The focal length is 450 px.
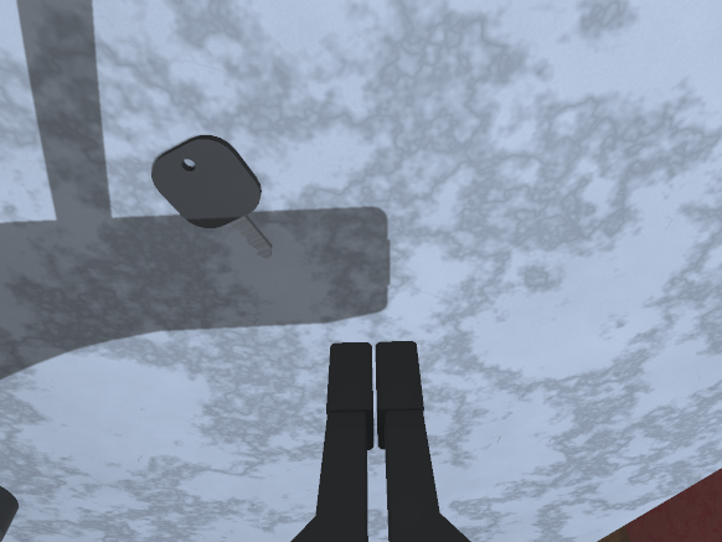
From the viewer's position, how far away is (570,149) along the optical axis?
0.446 ft

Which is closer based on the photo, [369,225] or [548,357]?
[369,225]

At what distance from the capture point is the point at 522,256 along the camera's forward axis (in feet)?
0.540

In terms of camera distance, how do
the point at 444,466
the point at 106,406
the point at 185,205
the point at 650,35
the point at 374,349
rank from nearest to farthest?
the point at 650,35 < the point at 185,205 < the point at 374,349 < the point at 106,406 < the point at 444,466

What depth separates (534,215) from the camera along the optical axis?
0.152 meters

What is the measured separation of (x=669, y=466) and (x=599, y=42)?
291mm

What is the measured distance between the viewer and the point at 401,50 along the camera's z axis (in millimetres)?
116

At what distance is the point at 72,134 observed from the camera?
0.422ft

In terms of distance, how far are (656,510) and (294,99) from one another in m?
2.928

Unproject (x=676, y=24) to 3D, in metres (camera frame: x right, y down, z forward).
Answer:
(0.082, -0.064, 0.113)

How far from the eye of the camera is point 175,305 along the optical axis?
0.176 metres

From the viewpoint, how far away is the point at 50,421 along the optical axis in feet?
0.743

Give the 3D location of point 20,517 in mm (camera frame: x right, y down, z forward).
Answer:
(-222, 161, 301)

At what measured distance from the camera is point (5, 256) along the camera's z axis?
0.157m

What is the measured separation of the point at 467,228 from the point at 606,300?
74mm

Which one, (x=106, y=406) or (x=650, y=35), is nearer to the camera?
(x=650, y=35)

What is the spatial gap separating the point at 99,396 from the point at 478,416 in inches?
7.36
